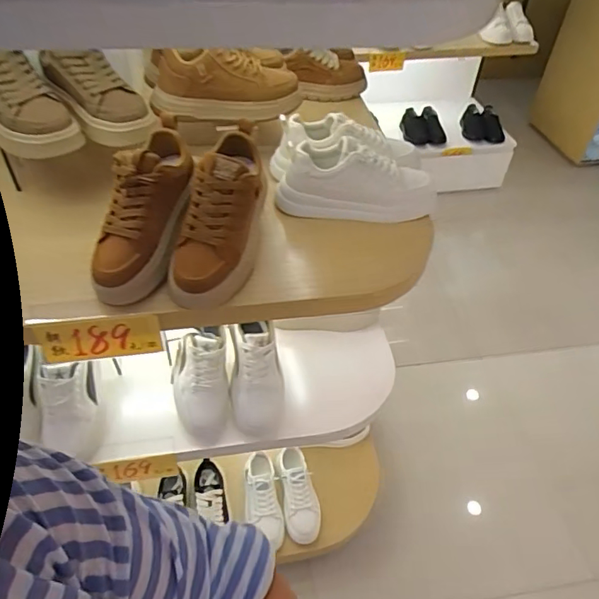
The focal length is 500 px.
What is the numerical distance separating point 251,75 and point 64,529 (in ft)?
2.596

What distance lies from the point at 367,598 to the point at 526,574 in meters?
0.470

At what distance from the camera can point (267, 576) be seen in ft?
1.136

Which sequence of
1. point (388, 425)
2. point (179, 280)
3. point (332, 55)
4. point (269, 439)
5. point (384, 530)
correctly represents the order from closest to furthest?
1. point (179, 280)
2. point (269, 439)
3. point (332, 55)
4. point (384, 530)
5. point (388, 425)

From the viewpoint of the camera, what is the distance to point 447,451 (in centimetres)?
186.3

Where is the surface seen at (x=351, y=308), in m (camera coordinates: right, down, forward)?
(0.076, 0.012, 0.732)

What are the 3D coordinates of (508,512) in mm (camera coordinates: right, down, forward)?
(704, 716, 1685)

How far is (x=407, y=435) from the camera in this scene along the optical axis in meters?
1.854

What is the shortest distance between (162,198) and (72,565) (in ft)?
1.657

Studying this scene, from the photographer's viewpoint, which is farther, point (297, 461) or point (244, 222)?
point (297, 461)

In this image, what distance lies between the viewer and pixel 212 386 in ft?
3.111

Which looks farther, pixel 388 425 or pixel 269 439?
pixel 388 425

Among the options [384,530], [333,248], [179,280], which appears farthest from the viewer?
[384,530]

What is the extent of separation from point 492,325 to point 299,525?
1.251 metres

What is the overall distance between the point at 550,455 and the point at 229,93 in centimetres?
166.9

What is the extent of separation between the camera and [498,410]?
1931mm

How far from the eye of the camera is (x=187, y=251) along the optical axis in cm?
67.9

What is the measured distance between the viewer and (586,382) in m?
1.921

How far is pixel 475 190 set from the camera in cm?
269.3

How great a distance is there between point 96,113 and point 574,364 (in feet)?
6.263

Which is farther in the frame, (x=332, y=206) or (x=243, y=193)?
(x=332, y=206)

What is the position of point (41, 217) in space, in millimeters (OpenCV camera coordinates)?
(-431, -136, 837)

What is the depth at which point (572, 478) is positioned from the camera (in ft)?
5.696
